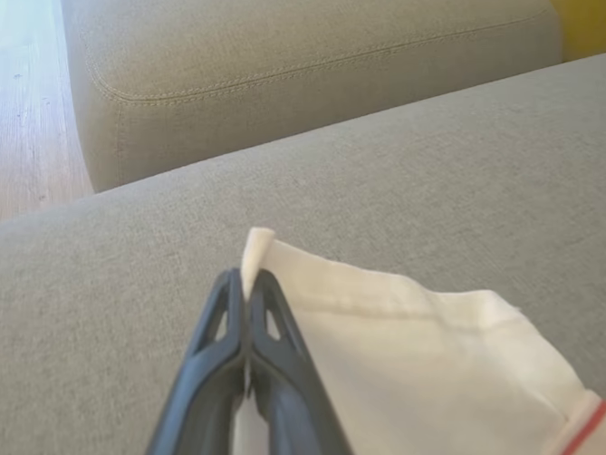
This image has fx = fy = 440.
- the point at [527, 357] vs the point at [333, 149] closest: the point at [527, 357]
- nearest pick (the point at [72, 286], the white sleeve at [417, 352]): the white sleeve at [417, 352]
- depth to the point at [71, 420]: 0.17 metres
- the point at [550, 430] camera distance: 0.15 metres
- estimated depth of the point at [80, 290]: 0.21 metres
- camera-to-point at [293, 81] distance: 0.44 metres
